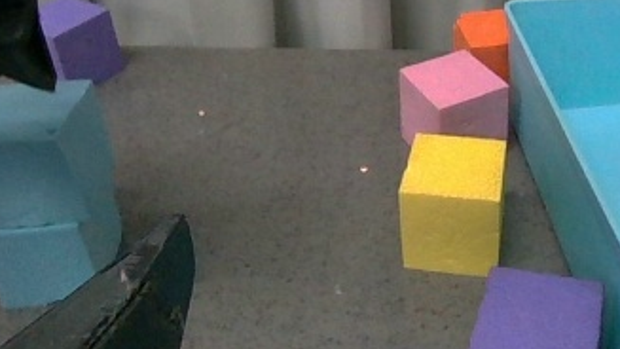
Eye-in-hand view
<question>Advance the TCP 0.1 metres along its approach direction: would it remain short of the block at (x=535, y=336)?</question>
<answer>yes</answer>
<question>Is the tool tip left of the block at (x=535, y=336)?</question>
<answer>yes</answer>
